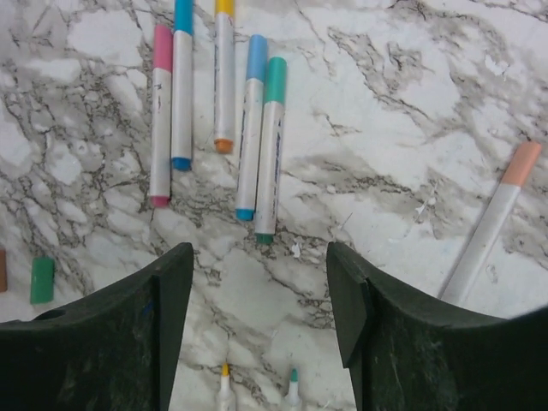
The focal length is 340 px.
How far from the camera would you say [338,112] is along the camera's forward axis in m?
0.227

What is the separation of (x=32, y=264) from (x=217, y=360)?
0.484 ft

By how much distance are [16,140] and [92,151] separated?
5.8cm

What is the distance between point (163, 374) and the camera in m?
0.106

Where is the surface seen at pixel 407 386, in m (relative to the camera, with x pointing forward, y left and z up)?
(0.069, -0.027, -0.037)

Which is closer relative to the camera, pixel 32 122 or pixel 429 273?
pixel 429 273

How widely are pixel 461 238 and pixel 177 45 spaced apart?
22.7 centimetres

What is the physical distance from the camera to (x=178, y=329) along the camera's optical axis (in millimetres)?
124

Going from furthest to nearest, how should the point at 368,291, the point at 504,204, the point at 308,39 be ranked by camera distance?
the point at 308,39, the point at 504,204, the point at 368,291

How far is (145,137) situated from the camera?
0.234 metres

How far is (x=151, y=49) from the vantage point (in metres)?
0.237

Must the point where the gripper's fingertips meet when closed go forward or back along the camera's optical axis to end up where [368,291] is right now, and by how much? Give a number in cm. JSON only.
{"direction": "back", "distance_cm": 5.7}

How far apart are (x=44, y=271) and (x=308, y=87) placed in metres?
0.221

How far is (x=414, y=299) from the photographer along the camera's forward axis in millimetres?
84

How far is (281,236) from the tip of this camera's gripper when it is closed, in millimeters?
78

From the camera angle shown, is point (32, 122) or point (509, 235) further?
point (32, 122)

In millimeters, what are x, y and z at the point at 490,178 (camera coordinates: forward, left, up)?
(219, -141, 19)

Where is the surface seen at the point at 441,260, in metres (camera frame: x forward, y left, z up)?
(0.219, -0.108, -0.035)

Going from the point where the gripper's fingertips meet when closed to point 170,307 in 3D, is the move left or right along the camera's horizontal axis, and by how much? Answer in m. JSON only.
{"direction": "left", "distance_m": 0.029}

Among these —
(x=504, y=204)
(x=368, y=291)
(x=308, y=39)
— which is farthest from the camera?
(x=308, y=39)

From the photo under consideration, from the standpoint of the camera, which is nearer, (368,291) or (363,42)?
(368,291)

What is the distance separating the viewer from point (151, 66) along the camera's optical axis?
23.6cm

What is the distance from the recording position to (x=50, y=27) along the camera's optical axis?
0.793 ft

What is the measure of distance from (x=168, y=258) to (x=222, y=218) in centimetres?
10.8

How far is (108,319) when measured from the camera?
2.82 inches

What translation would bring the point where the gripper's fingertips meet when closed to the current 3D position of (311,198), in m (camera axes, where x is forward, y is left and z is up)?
(0.077, -0.031, 0.024)

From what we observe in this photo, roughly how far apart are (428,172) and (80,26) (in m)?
0.265
